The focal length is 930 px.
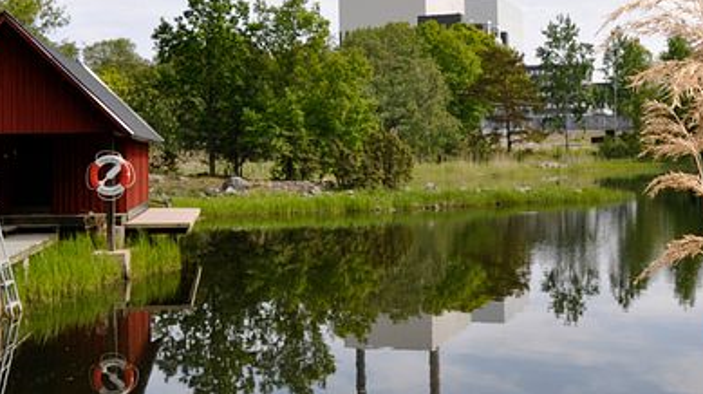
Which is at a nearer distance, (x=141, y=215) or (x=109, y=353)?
(x=109, y=353)

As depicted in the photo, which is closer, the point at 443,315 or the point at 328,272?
the point at 443,315

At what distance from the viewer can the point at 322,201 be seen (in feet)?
100.0

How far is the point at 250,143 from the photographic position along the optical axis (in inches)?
1446

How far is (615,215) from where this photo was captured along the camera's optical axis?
29.4 meters

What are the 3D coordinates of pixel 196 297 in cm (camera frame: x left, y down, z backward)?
(261, 168, -1579)

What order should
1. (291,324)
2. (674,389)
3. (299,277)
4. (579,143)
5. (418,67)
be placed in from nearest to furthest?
(674,389)
(291,324)
(299,277)
(418,67)
(579,143)

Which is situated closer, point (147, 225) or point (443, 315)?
point (443, 315)

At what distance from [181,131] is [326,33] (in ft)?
24.2

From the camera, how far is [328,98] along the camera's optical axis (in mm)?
37899

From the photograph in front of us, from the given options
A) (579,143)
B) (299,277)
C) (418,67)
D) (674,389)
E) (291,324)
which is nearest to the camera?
(674,389)

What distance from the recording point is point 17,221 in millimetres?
17866

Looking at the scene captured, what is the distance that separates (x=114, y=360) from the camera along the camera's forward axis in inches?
444

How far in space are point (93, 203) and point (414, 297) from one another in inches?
271

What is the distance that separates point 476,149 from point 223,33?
18.0m

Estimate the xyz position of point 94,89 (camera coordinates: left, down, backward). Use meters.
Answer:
(5.36, -2.25, -19.39)

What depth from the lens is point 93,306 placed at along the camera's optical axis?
14615mm

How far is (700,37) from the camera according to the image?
335 cm

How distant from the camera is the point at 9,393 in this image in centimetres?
968

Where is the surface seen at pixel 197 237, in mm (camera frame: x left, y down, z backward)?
(3997, 1047, -24345)

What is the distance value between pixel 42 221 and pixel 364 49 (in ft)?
115

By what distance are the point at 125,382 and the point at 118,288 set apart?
5.95 metres

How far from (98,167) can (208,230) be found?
386 inches
